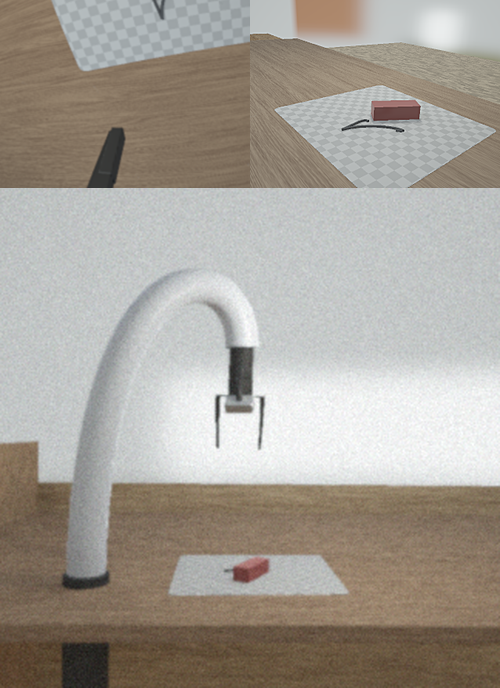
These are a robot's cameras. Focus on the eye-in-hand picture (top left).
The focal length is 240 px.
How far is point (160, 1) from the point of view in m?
0.329

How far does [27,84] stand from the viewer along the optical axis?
0.477 meters

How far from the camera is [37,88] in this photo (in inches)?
18.88

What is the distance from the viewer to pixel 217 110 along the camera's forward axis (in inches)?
17.26

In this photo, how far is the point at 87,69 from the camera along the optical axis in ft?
1.401

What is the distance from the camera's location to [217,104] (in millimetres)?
430

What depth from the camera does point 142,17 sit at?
1.149 ft
